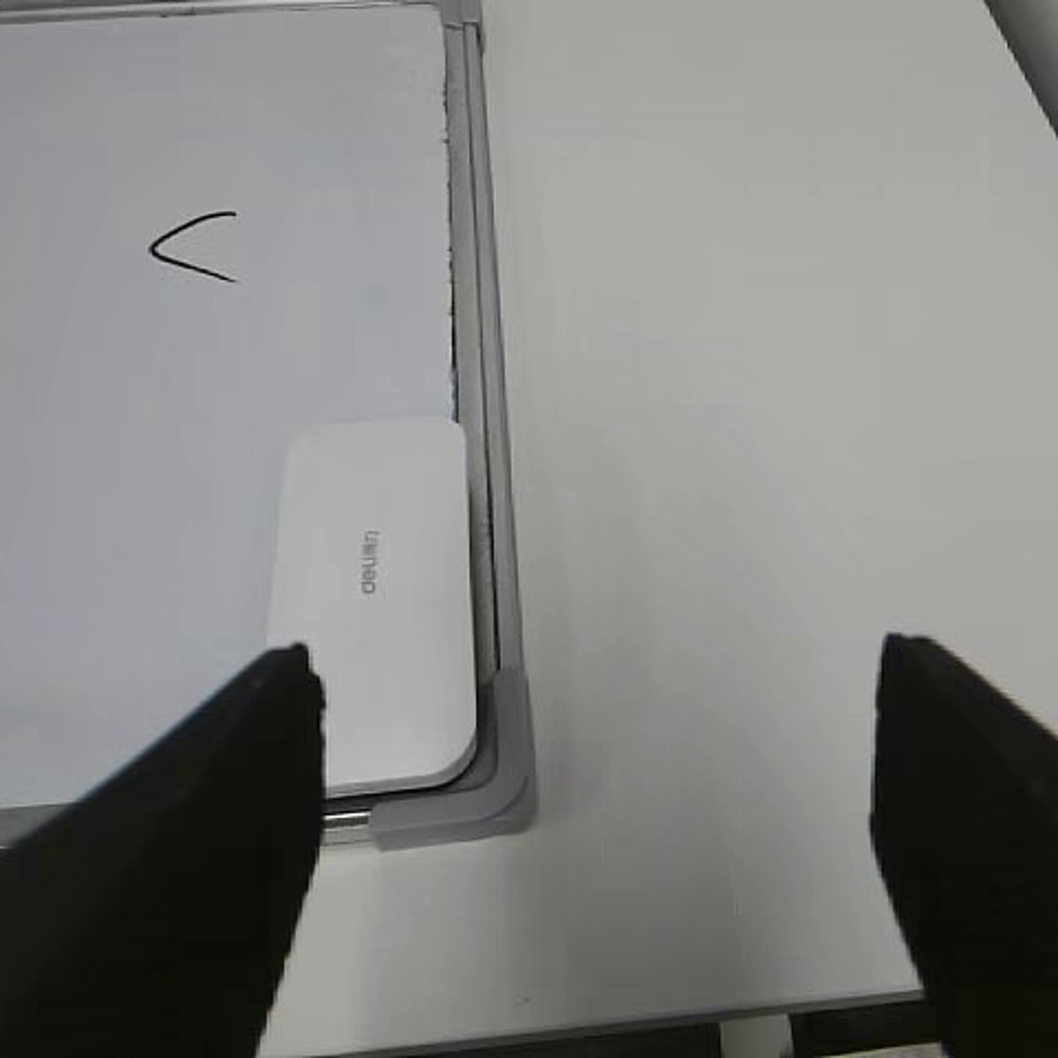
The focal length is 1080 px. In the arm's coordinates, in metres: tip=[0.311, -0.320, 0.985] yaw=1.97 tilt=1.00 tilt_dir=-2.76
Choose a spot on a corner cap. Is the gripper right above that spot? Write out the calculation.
Corner cap: pixel (503, 772)
Going straight down, the gripper lands at: (571, 997)
Gap right in the picture ~ -0.019 m
Gap up in the picture ~ 0.057 m
Picture right, in the arm's axes = (cos(yaw), sin(yaw)) = (cos(1.97), sin(1.97)) = (-0.389, 0.921)
Picture up, in the arm's axes = (-sin(yaw), cos(yaw)) = (-0.921, -0.389)
Move = gap right * picture right + gap up * picture up = -0.019 * (-0.389, 0.921) + 0.057 * (-0.921, -0.389) = (-0.045, -0.040) m
Target = tip + move = (0.311, -0.320) + (-0.045, -0.040) = (0.266, -0.360) m
Length of the move = sqrt((-0.045)**2 + (-0.040)**2) = 0.060 m
Lined up (within 0.02 m)? 0.060 >= 0.02, so no
